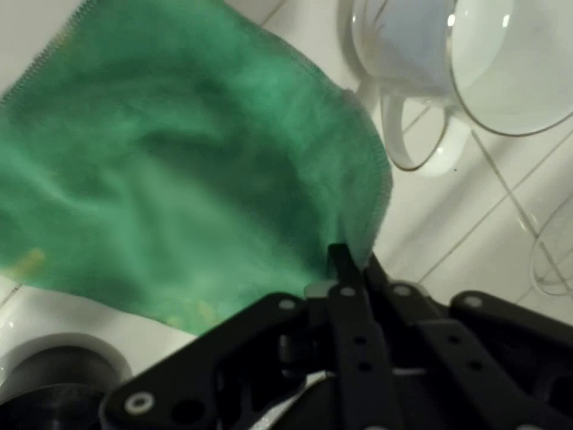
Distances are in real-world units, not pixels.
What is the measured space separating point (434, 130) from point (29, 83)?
0.243 meters

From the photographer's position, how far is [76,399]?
0.279 meters

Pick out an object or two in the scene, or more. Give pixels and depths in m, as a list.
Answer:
- towel (176,178): 0.219 m

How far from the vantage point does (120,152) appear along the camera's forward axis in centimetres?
21.7

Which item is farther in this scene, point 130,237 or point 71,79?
point 130,237

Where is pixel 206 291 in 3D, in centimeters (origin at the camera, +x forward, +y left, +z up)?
(25.2, 4.7, -4.4)

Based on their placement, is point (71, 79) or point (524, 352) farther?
point (71, 79)

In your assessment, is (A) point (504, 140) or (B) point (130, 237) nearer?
(B) point (130, 237)

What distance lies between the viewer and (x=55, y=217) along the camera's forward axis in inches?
8.90

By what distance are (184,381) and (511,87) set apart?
0.724 ft

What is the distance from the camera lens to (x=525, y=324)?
111 millimetres

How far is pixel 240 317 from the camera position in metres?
0.113

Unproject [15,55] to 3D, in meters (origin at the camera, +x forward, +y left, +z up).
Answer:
(0.197, 0.124, 0.073)

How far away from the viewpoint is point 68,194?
221mm

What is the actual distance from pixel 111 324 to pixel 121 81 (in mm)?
151

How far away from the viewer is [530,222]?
381 mm

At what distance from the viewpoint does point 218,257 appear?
0.762 feet

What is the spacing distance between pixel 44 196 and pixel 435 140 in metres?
0.245
